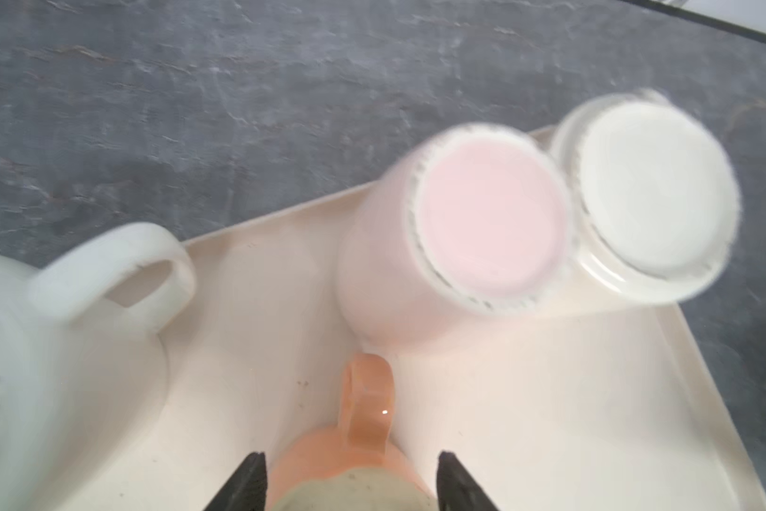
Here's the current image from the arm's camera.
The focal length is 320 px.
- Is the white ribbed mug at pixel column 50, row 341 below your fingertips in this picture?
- No.
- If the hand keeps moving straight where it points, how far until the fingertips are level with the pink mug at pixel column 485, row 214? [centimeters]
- That'd be 2.7 centimeters.
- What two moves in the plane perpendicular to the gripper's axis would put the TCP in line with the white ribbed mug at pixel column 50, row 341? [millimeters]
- Go 87 millimeters left and 33 millimeters up.
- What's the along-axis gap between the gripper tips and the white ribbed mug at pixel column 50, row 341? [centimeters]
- 1.6 centimeters along the approach axis.
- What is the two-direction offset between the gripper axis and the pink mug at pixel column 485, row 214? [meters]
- Shift 0.039 meters right and 0.064 meters up.
